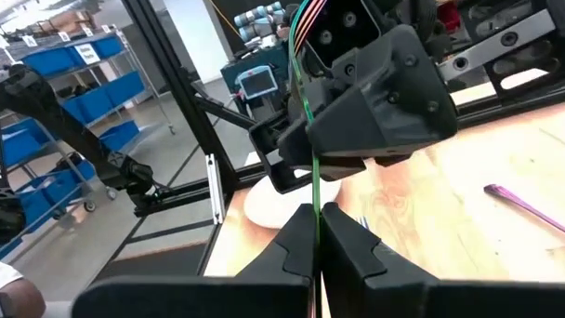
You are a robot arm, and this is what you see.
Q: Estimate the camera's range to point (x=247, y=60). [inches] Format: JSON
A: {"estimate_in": 106}
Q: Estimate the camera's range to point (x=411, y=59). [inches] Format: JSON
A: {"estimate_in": 5}
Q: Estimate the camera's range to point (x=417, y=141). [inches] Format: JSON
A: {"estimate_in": 5}
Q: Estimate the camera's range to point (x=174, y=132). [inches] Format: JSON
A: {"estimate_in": 183}
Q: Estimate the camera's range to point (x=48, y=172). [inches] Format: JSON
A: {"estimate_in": 133}
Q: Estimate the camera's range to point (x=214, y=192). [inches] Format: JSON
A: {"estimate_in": 25}
